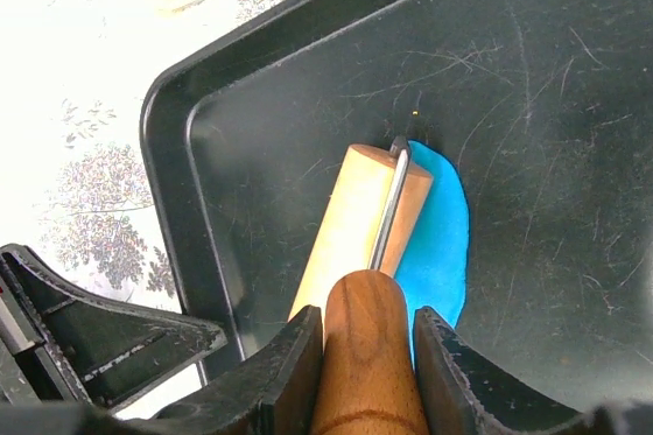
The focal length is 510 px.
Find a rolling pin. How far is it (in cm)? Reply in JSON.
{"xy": [345, 245], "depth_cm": 21.9}
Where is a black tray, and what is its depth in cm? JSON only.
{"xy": [634, 99], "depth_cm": 19.9}
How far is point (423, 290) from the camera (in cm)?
24.4
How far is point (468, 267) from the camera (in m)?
0.242
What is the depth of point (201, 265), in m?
0.312
